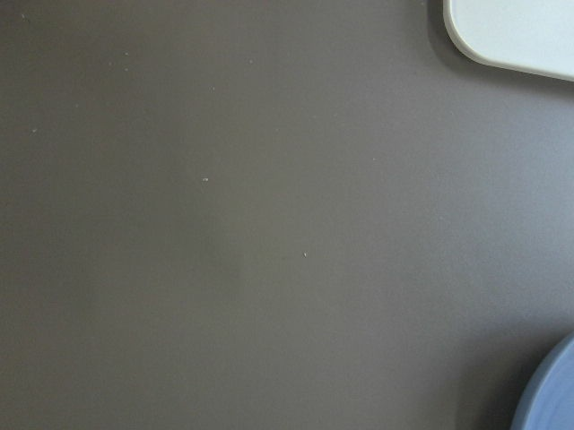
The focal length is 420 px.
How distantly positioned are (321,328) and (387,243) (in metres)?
0.068

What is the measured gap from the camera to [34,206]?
0.734 feet

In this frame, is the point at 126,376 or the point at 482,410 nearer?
the point at 126,376

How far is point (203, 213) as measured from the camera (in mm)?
243

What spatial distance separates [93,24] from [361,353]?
9.92 inches

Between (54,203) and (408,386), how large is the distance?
23.4 centimetres

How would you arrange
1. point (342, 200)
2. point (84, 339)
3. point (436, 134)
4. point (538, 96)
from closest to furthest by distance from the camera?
point (84, 339), point (342, 200), point (436, 134), point (538, 96)

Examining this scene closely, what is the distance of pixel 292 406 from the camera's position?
0.797 feet

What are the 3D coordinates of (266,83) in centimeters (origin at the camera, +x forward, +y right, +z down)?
(26.1, -1.3, -8.4)

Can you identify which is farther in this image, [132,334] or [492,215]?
[492,215]

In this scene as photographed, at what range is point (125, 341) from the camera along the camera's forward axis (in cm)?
22.7

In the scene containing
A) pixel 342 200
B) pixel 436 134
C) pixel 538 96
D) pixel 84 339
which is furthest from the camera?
pixel 538 96

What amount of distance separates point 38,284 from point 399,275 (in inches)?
8.23

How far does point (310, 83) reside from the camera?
26.8cm

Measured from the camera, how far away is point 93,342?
22.3 centimetres

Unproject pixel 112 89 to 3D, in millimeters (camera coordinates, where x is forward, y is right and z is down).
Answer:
(240, -100, -74)

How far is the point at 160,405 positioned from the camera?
0.227 metres

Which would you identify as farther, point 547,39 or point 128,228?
point 547,39

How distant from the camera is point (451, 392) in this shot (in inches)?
10.49

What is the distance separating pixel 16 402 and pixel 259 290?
0.450 feet

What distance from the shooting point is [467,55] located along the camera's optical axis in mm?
294

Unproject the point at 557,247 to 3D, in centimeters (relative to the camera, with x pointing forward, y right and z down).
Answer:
(29.7, 19.3, 2.2)

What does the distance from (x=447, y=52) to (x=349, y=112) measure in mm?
90
